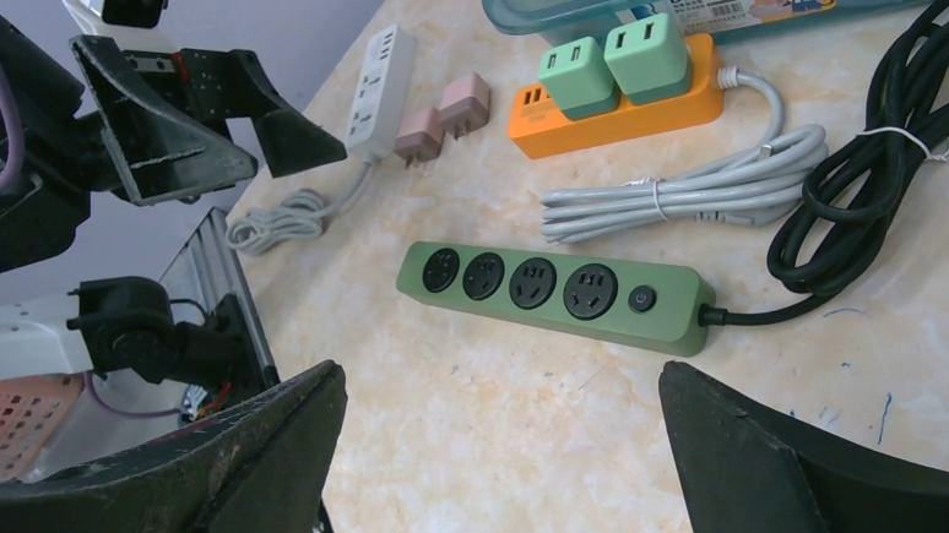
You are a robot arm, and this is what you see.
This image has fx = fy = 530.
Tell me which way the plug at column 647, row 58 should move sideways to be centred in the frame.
left

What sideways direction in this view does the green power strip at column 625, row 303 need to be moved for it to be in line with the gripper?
left

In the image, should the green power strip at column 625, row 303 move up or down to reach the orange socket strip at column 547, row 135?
up

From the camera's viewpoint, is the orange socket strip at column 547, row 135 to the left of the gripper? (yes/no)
no

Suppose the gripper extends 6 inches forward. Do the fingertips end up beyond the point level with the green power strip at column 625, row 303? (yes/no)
yes

